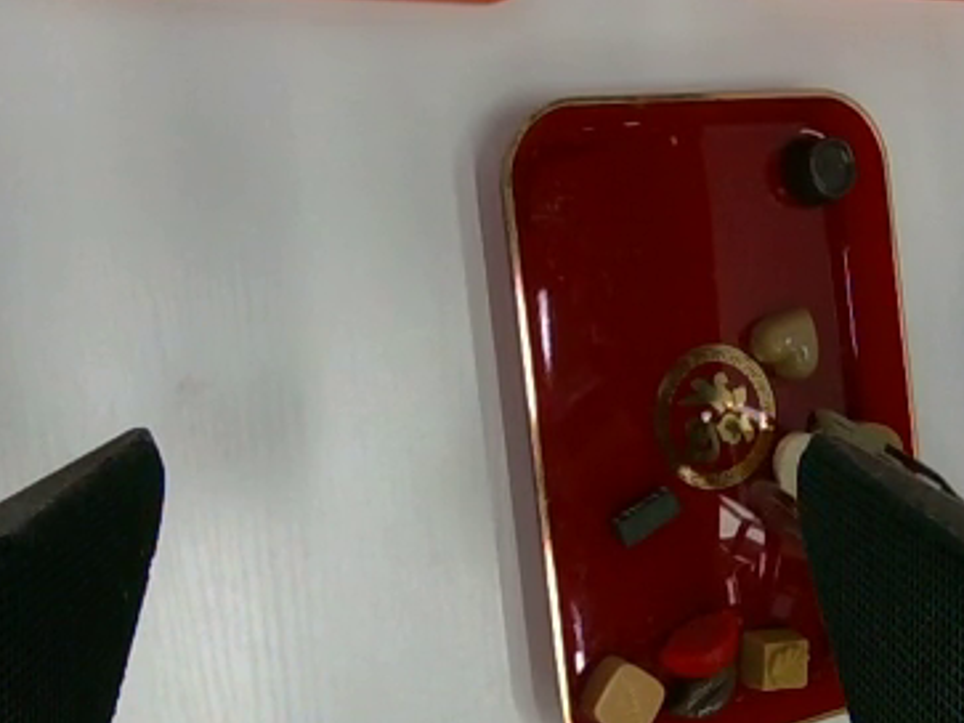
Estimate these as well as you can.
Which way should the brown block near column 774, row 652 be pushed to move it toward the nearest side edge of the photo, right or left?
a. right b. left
a
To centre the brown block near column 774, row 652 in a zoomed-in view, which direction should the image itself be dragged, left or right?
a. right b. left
b
